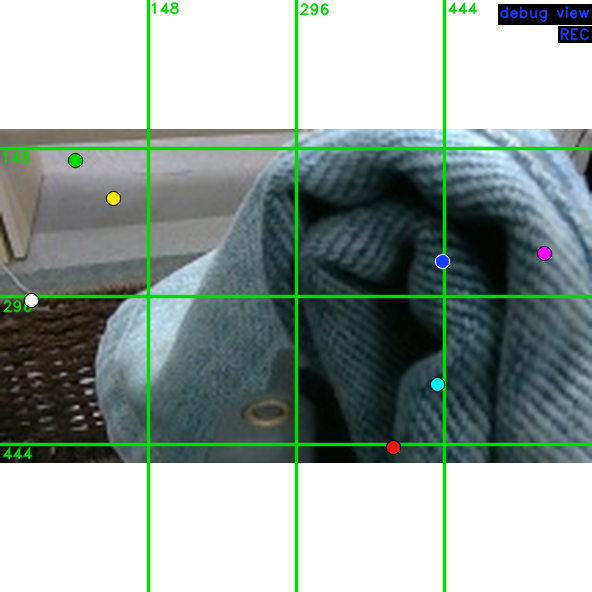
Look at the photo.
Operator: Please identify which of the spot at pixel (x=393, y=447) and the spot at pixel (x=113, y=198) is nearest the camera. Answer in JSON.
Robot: {"answer": "spot at pixel (x=393, y=447)"}
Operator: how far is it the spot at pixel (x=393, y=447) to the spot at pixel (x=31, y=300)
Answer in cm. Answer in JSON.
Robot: {"answer_cm": 30.1}
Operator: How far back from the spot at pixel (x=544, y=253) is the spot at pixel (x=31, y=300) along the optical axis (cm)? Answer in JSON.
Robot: {"answer_cm": 27.5}
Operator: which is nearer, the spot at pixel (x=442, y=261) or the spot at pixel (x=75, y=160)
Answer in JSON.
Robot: {"answer": "spot at pixel (x=442, y=261)"}
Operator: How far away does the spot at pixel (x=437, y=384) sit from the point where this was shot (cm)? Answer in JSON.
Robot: {"answer_cm": 6.2}
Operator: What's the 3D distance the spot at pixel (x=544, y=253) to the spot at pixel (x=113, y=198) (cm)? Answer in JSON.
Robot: {"answer_cm": 221.1}
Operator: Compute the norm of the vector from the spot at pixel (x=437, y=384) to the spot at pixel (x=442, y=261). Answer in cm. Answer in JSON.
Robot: {"answer_cm": 1.3}
